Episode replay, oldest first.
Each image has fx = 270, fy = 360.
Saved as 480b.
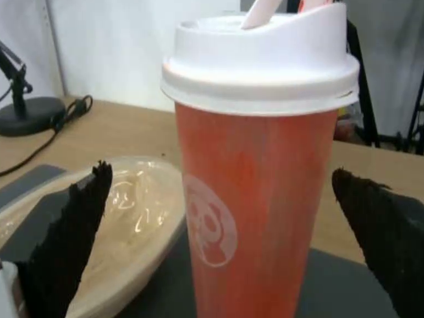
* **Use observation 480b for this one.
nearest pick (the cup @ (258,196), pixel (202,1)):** The cup @ (258,196).
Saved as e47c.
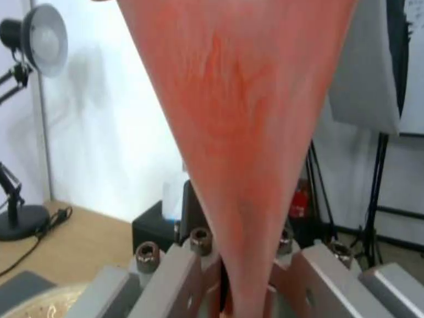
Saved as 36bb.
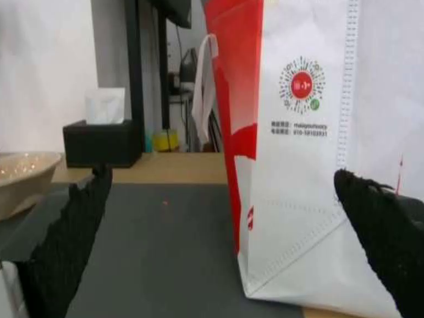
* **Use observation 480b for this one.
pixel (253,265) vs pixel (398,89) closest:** Pixel (253,265).
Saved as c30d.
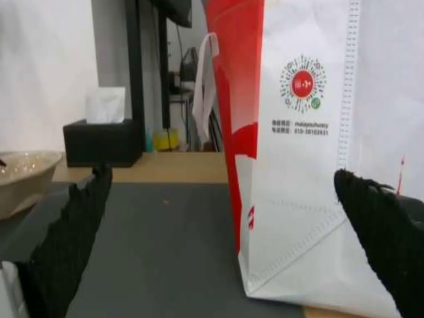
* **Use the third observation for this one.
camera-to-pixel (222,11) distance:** 14 in.
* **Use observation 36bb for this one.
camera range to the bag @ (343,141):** 11 in.
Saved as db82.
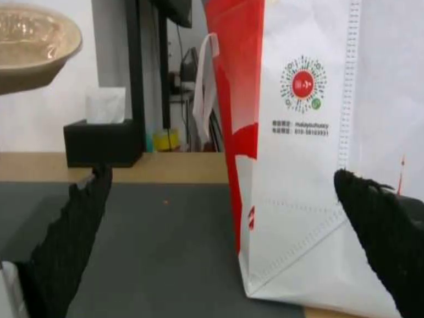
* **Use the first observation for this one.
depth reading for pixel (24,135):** 21 in.
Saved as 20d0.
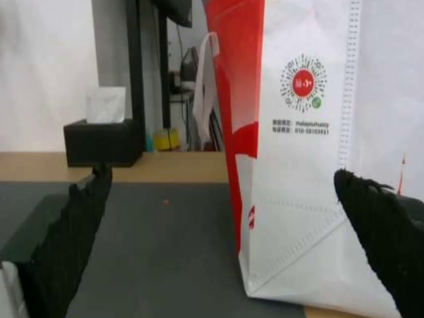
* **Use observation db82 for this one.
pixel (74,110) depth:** 37 in.
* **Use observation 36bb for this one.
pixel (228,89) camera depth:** 14 in.
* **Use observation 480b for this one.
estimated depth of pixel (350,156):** 18 in.
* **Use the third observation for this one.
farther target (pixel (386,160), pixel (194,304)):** Pixel (194,304).
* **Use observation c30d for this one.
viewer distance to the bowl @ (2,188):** 18 in.
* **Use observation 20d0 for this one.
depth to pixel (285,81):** 12 in.
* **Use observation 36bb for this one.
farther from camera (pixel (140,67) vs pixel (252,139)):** Pixel (140,67).
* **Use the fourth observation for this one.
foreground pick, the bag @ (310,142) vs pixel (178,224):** The bag @ (310,142).
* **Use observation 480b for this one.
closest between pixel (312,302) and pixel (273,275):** Pixel (273,275).
